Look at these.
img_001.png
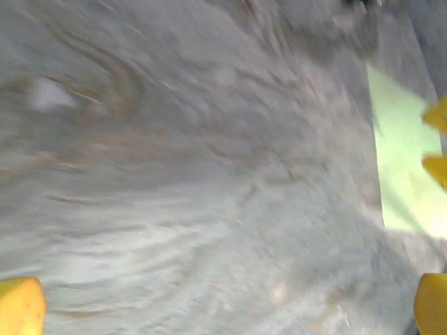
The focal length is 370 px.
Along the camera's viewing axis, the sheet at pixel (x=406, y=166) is 45.8 cm out.
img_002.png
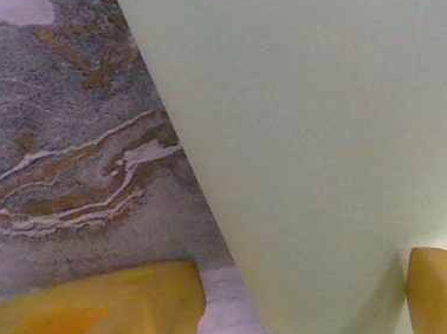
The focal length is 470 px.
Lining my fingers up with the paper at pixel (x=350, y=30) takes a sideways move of 1.0 cm to the right.
